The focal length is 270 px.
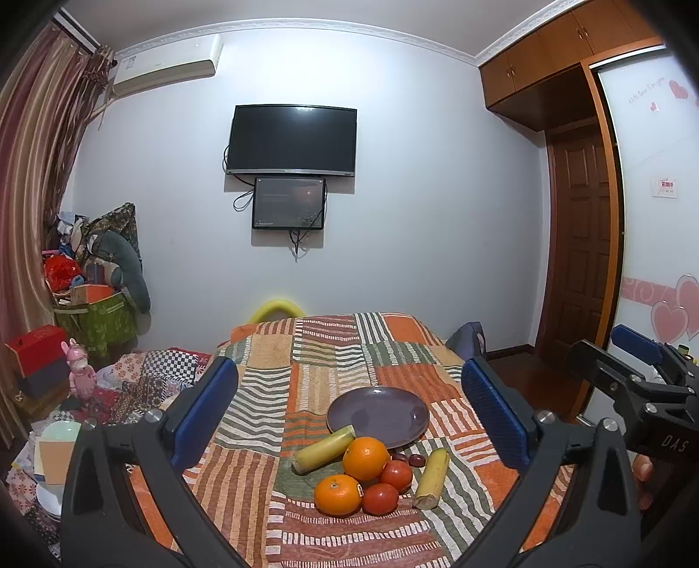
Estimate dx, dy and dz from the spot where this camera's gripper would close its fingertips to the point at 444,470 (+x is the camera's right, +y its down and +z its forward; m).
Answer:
(0.133, 0.235, 0.167)

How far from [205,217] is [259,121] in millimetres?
633

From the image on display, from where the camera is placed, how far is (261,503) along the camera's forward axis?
24.5 cm

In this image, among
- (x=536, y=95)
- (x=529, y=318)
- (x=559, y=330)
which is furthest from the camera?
(x=529, y=318)

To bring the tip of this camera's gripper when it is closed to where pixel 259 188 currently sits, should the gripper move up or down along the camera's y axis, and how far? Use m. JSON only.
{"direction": "up", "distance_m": 0.539}

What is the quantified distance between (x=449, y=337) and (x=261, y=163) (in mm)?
1672

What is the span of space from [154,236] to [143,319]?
0.550 m

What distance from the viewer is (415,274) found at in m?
1.679

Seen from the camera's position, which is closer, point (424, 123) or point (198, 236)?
point (198, 236)

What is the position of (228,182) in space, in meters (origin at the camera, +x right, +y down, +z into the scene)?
(-0.708, -0.572, 1.358)

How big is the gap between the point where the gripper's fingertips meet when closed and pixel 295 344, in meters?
0.623

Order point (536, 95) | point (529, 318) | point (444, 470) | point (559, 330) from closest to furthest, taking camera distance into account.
point (444, 470) < point (536, 95) < point (559, 330) < point (529, 318)

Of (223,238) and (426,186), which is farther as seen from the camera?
(426,186)

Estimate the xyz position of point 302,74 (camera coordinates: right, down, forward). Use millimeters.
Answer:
(-308, -1311, 1312)

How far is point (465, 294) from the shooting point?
5.865 ft

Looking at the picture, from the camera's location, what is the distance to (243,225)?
1421mm

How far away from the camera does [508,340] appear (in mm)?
1966

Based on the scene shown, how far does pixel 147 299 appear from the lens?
129.3 centimetres

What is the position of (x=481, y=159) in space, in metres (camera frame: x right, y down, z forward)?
(0.945, -0.890, 1.643)

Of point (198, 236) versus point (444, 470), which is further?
point (198, 236)

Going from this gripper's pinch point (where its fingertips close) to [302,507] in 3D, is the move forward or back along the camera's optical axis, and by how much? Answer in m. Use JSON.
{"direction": "forward", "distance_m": 0.128}

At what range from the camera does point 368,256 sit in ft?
5.242

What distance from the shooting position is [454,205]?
5.433 feet

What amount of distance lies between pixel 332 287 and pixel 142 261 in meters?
1.240

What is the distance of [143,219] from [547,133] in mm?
3149

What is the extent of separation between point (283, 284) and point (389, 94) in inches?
55.12

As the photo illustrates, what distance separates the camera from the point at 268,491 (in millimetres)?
269
